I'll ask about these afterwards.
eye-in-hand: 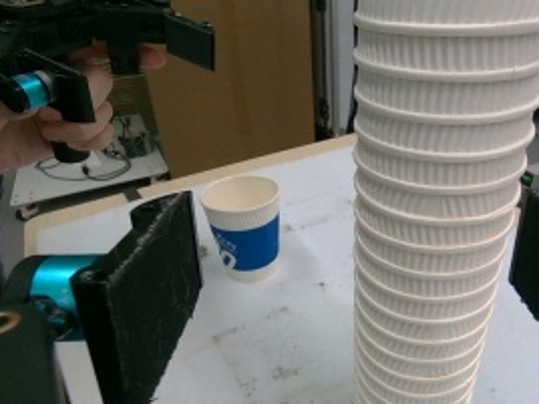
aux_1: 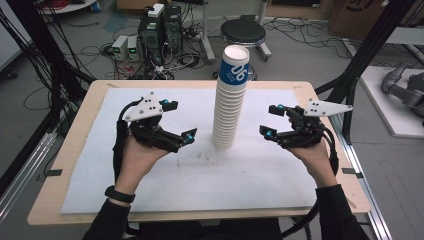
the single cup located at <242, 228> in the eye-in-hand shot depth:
415 mm
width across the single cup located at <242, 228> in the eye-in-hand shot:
64 mm
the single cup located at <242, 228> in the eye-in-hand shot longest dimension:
105 mm
